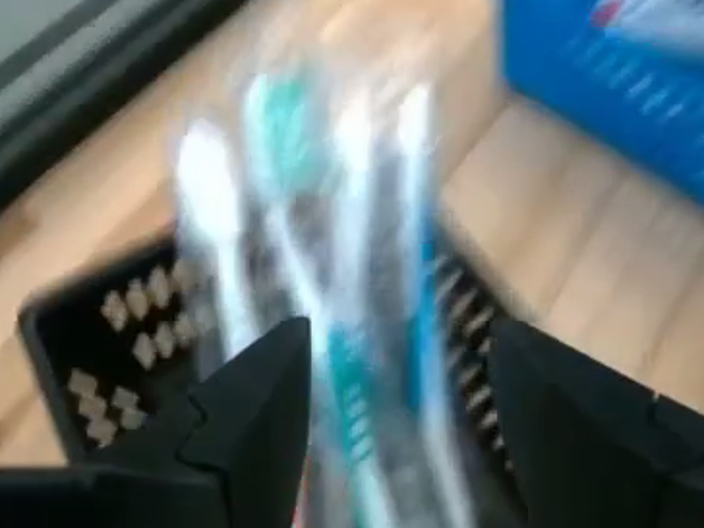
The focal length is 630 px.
depth reading for point (662, 186)	23.7 cm.
point (192, 198) distance from point (614, 476)	11.6 cm.
depth to point (465, 345)	16.4 cm.
depth at point (614, 476)	6.7 cm.
deeper of point (320, 347) and point (211, 70)	Point (211, 70).
